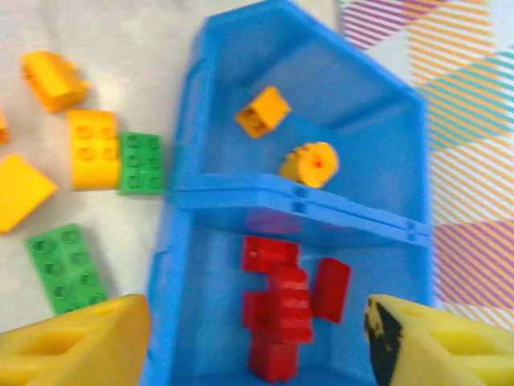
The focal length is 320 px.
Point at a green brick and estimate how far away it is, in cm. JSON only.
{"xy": [141, 149], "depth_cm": 25.4}
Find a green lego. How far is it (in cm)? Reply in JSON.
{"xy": [58, 251], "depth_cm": 21.1}
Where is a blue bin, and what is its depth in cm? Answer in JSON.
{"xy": [366, 220], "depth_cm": 24.8}
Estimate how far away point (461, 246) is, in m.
0.347
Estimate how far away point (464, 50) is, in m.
0.353
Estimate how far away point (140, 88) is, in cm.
28.0
